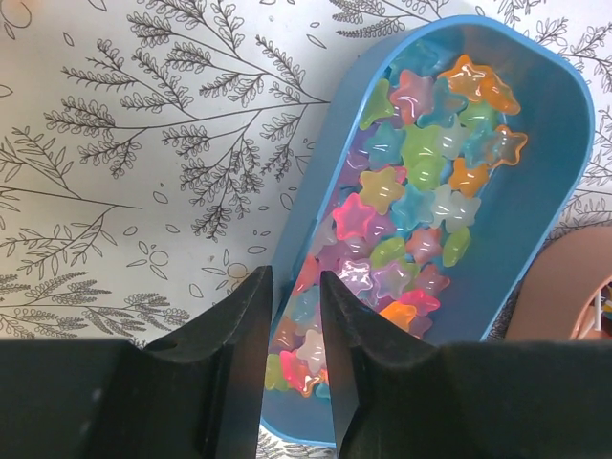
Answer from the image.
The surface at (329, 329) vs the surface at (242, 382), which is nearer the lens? The surface at (242, 382).
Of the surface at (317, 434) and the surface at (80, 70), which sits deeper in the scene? The surface at (317, 434).
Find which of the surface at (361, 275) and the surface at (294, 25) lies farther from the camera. The surface at (361, 275).
